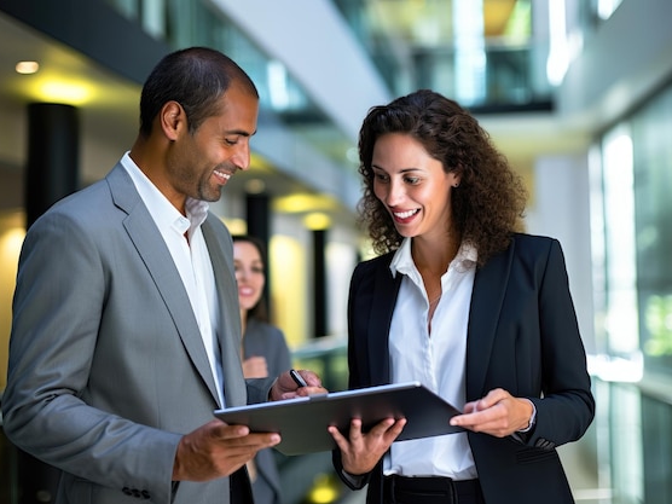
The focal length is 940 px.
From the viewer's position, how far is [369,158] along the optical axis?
2783mm

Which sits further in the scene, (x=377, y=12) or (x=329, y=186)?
(x=377, y=12)

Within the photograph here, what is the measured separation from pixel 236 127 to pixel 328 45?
1139 cm

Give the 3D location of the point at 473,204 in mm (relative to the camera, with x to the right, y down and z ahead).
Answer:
(377, -130, 2598)

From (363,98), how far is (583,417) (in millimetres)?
14430

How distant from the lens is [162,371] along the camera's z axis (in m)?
2.09

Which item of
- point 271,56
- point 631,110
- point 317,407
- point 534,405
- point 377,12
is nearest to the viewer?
point 317,407

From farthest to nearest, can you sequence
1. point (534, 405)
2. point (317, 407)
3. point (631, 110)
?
1. point (631, 110)
2. point (534, 405)
3. point (317, 407)

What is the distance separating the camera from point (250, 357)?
4.96 m

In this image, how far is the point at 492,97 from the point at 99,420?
46.9ft

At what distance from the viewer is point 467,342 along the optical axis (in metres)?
2.39

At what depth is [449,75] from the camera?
53.6 feet

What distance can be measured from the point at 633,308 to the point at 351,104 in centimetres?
558

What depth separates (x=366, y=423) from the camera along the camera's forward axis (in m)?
2.11

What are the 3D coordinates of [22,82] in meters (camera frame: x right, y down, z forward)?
(-2.15, -1.16, 6.48)

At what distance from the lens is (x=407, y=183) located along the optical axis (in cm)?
251

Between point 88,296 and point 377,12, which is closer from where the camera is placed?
point 88,296

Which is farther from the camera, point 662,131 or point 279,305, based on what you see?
point 279,305

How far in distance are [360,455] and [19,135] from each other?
633 cm

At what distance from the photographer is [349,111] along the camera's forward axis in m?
15.3

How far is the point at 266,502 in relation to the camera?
4672mm

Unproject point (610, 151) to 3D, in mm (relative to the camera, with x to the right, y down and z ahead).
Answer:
(4185, -1527, 14375)

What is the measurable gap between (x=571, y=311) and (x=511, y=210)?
371 mm
